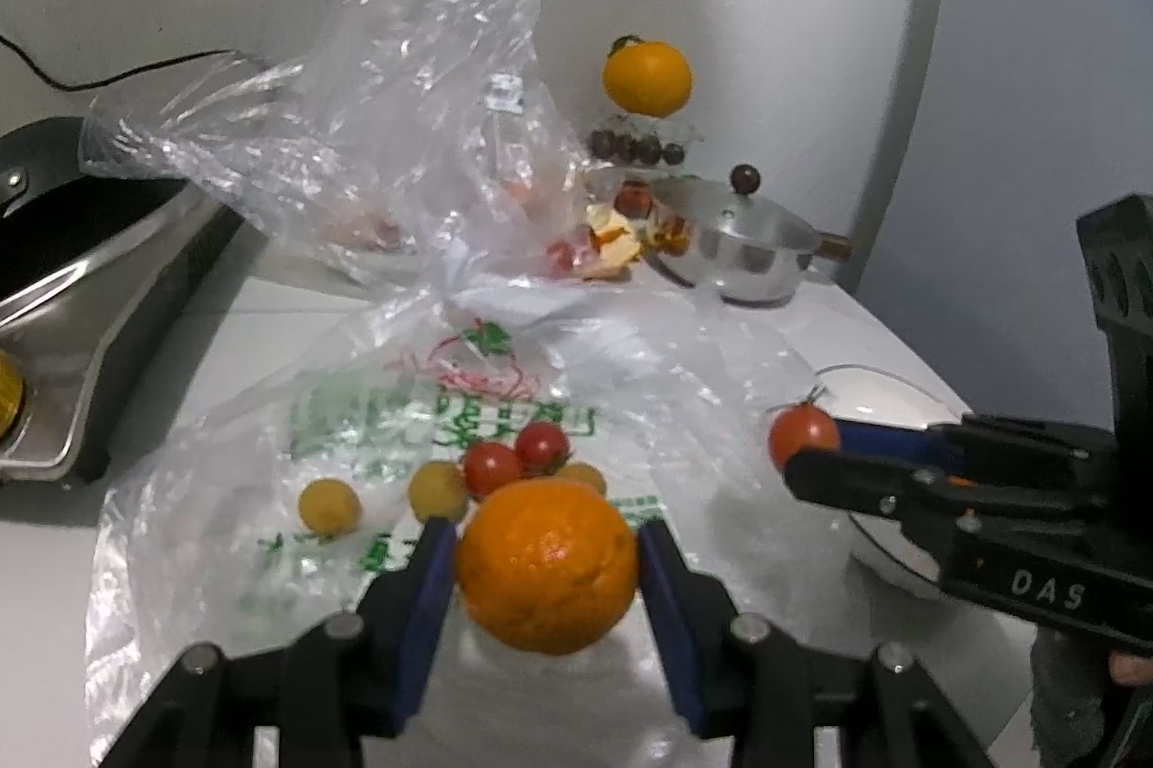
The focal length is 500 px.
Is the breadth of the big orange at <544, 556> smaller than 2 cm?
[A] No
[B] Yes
A
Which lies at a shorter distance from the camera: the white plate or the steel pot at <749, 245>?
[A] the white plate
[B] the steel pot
A
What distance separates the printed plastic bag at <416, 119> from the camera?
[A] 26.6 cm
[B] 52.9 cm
A
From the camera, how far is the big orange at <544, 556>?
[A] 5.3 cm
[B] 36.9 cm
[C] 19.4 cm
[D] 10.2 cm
D
